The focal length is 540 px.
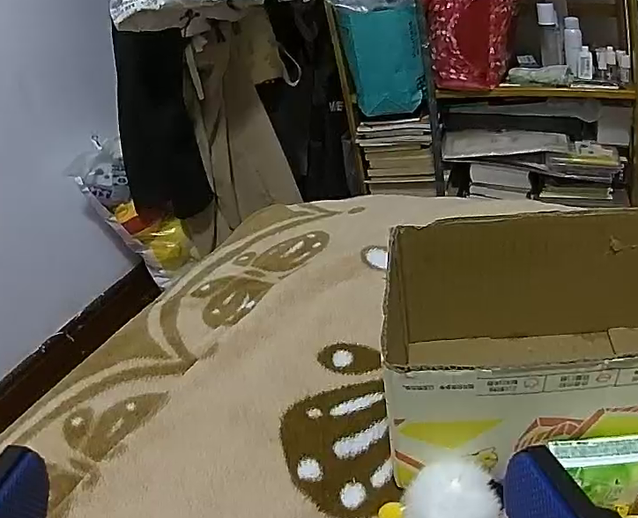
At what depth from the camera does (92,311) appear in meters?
1.327

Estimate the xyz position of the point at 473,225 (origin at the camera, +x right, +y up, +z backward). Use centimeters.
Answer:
(10.8, 2.4, -37.0)

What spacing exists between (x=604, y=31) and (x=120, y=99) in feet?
3.835

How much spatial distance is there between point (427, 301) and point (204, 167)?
95.4cm

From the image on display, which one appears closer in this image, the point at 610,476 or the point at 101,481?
the point at 610,476

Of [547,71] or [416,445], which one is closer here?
[416,445]

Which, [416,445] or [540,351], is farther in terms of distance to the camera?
[540,351]

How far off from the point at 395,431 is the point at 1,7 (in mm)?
1254

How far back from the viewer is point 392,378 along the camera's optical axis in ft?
0.875

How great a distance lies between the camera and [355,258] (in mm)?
566

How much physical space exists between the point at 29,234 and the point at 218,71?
581 mm

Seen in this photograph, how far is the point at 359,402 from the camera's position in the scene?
0.391m

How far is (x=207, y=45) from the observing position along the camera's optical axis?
1.125m

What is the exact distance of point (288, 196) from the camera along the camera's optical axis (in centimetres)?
131.8

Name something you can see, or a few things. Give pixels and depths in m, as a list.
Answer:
- green tissue pack (612, 458): 0.250 m
- white pompom (446, 500): 0.267 m
- tan flowered blanket (144, 511): 0.330 m

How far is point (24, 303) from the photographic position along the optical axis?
1.154m

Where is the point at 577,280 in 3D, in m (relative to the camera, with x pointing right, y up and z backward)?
(0.196, -0.014, -0.378)

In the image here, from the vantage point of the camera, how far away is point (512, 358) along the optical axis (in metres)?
0.398
